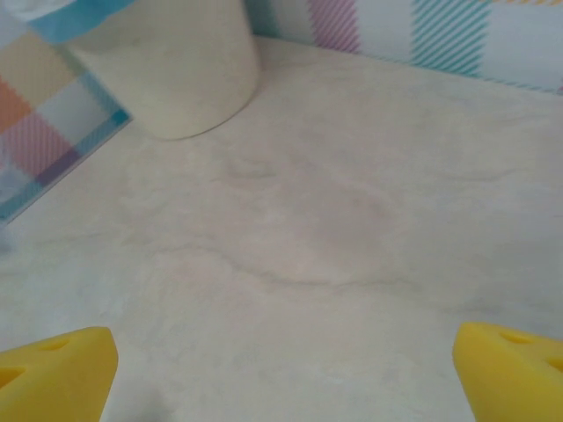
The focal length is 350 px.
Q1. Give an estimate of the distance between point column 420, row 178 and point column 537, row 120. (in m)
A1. 0.133 m

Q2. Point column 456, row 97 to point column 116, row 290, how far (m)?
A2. 0.448 m

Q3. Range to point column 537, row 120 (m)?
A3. 0.349 m

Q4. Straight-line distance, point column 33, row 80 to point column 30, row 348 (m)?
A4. 0.625 m

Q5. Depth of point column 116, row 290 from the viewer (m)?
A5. 0.385 m

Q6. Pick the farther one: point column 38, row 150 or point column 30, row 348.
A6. point column 38, row 150

